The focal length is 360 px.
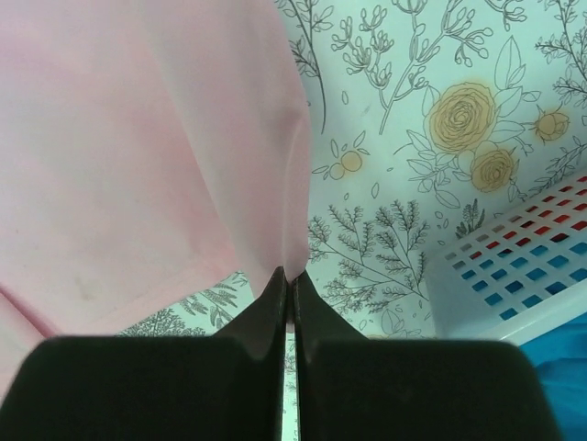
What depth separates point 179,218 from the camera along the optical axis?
21.3 cm

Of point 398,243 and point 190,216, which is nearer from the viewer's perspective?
point 190,216

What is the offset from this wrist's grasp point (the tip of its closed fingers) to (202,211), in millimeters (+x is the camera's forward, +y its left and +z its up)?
(63, 52, 27)

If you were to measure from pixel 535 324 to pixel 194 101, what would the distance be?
0.591ft

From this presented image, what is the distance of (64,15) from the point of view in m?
0.160

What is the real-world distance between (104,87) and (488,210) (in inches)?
9.15

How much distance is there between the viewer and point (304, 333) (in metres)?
0.078

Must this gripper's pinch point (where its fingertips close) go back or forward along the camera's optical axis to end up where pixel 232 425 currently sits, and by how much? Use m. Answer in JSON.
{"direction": "back", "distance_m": 0.113}

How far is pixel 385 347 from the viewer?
3.3cm

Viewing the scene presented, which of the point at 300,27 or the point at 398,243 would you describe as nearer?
the point at 300,27

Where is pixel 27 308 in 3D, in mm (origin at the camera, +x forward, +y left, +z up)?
(233, 174, -55)

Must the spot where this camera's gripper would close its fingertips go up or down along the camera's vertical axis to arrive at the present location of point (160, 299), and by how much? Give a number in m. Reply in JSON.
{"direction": "down", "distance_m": 0.030}

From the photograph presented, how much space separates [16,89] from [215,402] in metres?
0.207

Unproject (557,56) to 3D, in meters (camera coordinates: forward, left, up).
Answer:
(0.189, -0.140, 0.089)

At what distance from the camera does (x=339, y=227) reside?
0.226m

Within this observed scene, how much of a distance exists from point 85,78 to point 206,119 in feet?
0.196

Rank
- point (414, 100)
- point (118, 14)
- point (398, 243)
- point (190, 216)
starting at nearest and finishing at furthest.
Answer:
point (118, 14) → point (414, 100) → point (190, 216) → point (398, 243)

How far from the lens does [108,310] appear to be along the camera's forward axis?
0.240m

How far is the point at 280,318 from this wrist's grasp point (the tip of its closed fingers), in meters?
0.058

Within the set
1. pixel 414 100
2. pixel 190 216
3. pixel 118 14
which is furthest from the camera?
pixel 190 216

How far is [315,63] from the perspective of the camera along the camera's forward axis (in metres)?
0.180

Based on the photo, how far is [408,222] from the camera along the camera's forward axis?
22.9cm

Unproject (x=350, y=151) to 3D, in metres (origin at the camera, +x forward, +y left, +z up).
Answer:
(0.203, -0.032, 0.041)

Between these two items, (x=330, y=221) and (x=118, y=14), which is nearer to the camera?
(x=118, y=14)

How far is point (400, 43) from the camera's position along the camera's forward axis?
0.179 meters

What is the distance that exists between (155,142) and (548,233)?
20.6 centimetres

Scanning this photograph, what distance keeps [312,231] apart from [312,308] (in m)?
0.131
